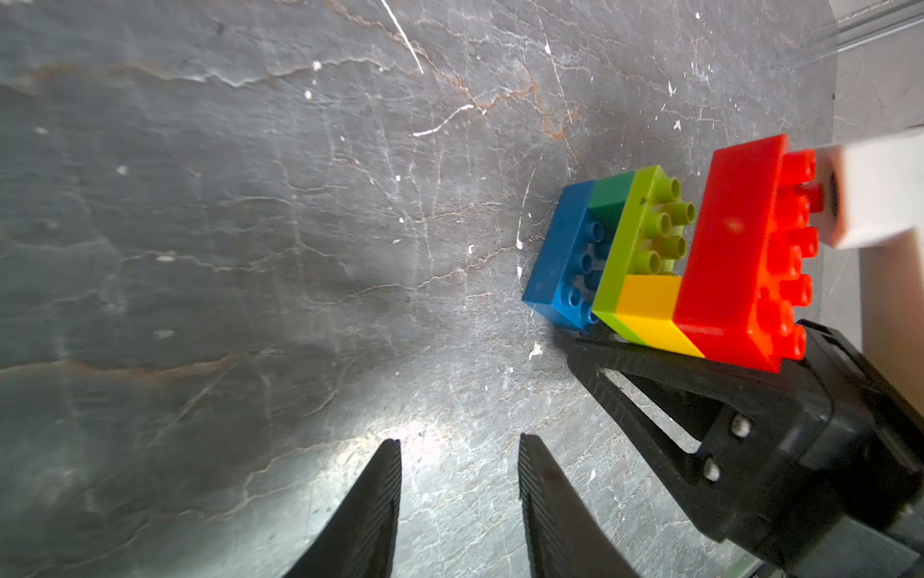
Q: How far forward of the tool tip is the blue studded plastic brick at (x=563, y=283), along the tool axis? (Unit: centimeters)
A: about 6.8 centimeters
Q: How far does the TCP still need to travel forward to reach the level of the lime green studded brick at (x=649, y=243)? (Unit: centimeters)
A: about 6.1 centimeters
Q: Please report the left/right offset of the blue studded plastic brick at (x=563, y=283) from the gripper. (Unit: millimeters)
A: right 47 millimeters
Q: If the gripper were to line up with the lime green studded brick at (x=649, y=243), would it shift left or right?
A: right
